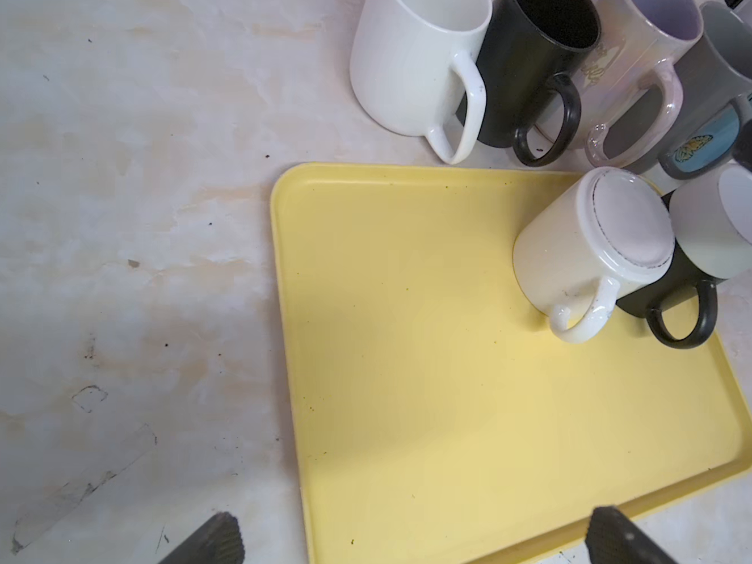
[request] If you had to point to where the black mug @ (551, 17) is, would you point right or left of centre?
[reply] right
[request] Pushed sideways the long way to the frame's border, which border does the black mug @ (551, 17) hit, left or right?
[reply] left
